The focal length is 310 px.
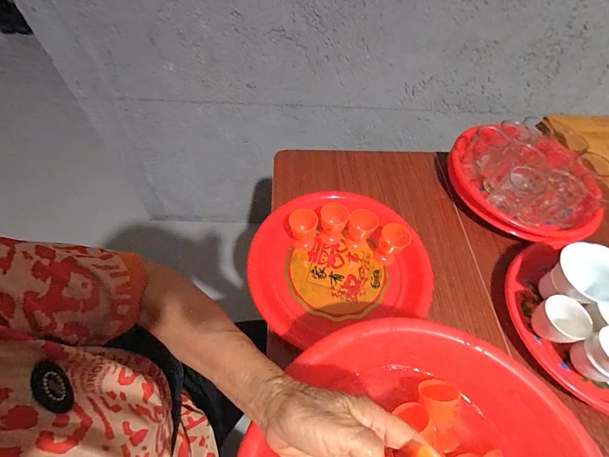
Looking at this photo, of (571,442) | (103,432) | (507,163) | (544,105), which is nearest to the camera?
(103,432)

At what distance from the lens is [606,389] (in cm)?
39.8

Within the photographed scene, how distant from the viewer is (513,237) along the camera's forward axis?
20.43 inches

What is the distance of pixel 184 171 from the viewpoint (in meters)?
0.950

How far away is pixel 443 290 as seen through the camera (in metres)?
0.471

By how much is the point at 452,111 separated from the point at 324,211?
52.9 cm

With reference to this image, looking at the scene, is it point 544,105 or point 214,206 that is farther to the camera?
point 214,206

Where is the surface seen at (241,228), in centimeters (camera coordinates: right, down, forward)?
(-22.2, 0.1, 111.5)

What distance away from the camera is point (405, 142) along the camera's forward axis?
86.5 centimetres

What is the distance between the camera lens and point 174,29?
63.0 centimetres

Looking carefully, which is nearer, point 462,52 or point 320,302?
point 320,302

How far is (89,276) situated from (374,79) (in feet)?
2.215

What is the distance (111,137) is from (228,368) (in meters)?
0.814

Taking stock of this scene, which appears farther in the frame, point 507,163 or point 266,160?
point 266,160

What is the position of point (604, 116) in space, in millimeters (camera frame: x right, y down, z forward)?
(759, -283, 793)

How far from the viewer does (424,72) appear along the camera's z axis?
2.304ft

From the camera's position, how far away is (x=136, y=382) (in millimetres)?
298

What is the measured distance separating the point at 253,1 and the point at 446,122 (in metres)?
0.535

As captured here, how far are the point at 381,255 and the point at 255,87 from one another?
0.498 meters

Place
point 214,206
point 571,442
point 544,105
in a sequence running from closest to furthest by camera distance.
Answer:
point 571,442 < point 544,105 < point 214,206

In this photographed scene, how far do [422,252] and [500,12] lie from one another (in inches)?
19.98

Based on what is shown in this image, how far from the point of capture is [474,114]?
795 millimetres

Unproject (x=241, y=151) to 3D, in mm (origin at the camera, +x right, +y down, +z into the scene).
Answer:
(-178, -220, 896)
